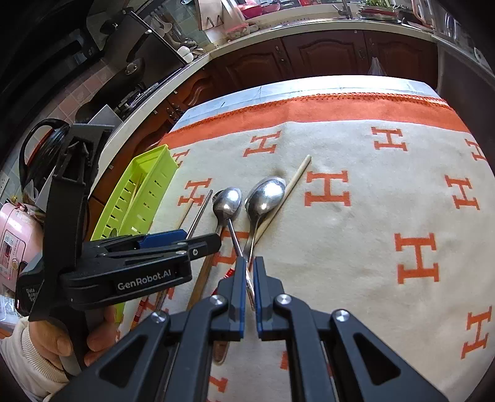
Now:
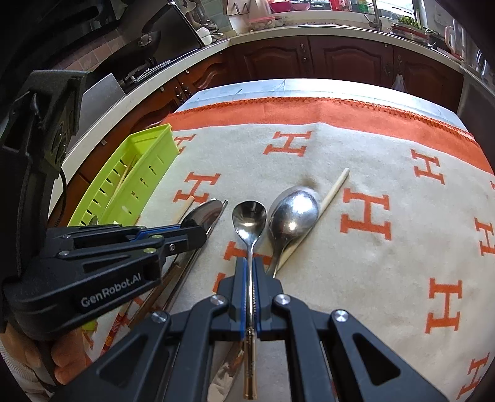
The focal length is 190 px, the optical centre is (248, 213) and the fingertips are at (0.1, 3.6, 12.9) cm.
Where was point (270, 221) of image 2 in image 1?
[246, 207]
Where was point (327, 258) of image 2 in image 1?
[295, 227]
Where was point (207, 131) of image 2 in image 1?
[199, 145]
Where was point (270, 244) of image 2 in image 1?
[247, 223]
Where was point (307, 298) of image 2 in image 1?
[281, 258]
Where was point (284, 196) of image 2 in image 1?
[257, 186]
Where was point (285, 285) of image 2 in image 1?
[263, 251]
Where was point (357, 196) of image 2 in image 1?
[318, 176]
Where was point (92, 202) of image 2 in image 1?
[110, 217]
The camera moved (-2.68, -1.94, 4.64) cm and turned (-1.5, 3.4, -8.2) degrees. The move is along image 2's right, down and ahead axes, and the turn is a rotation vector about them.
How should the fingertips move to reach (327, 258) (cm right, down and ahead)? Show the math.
Match in image 1: (295, 227)
Lens distortion: too large to triangulate
Depth by eye ≈ 12.7 cm
Right of the camera ≈ 5.8 cm
Down from the camera ≈ 3.3 cm
From the fingertips = (right, down, depth) − fingertips = (5.8, 3.3, 12.7) − (0.1, 3.6, 12.9) = (5.7, -0.3, -0.2) cm
Would closing now pinch that exact spot? no
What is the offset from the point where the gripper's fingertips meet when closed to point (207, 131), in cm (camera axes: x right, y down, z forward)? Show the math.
Match in image 1: (199, 145)
Lens distortion: small
Corrected for the turn = (199, 145) rotated by (1.5, -3.4, 8.2) degrees = (197, 131)
Disparity in x = 197 − 207 = -10 px
Pixels from centre = 197 − 248 = -51 px
Depth = (focal length × move right − pixels from centre × move ahead) / disparity = (190 × (-2.68) − (-51) × 4.64) / (-10) = (-509.2 − (-236.64)) / (-10) = -272.56 / (-10) = 27.3 cm
Right of the camera ≈ -6.3 cm
Down from the camera ≈ -12.8 cm
From the fingertips = (right, down, depth) − fingertips = (-6.3, -12.8, 27.3) − (0.1, 3.6, 12.9) = (-6.4, -16.4, 14.4) cm
Would closing now pinch that exact spot? no
